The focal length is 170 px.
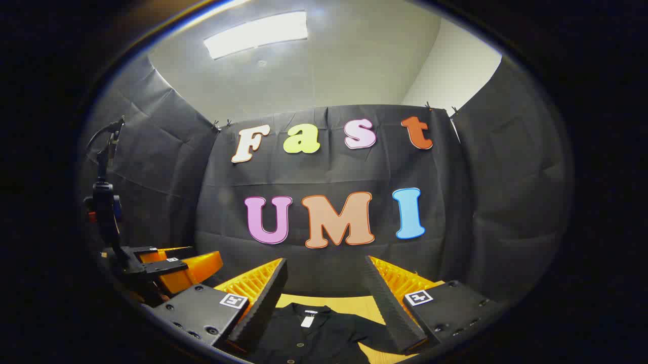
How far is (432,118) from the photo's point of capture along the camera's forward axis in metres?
0.879

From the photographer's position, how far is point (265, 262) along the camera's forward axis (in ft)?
2.653

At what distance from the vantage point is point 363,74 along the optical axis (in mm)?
1531

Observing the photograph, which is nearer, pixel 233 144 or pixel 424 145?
pixel 424 145

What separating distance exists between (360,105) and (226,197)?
114.0 cm

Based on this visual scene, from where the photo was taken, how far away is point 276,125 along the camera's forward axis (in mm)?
1031

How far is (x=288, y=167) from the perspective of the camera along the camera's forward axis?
927 mm

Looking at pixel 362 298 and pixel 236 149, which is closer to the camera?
pixel 362 298

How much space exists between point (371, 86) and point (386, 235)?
7.315 ft

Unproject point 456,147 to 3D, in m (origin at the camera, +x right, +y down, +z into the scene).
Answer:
(0.906, -0.379, 0.788)

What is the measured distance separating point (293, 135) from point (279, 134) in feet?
0.326

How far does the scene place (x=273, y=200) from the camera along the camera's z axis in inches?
34.65

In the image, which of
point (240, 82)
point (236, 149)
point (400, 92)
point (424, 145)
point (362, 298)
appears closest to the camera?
point (362, 298)

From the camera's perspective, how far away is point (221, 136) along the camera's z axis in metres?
1.059

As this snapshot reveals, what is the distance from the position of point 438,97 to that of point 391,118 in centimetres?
90.5

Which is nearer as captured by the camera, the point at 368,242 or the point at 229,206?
the point at 368,242

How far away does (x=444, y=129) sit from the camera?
829 millimetres

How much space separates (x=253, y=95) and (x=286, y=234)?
89.44 inches

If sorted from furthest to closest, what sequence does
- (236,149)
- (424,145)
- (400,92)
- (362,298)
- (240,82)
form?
1. (400,92)
2. (240,82)
3. (236,149)
4. (424,145)
5. (362,298)

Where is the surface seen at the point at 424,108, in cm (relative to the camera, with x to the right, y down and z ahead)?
(80.0, -77.2, 91.7)

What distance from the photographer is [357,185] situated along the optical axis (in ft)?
2.760

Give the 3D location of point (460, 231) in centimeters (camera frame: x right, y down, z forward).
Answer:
(82.1, 22.4, 69.5)

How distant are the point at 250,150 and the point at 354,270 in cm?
102.3
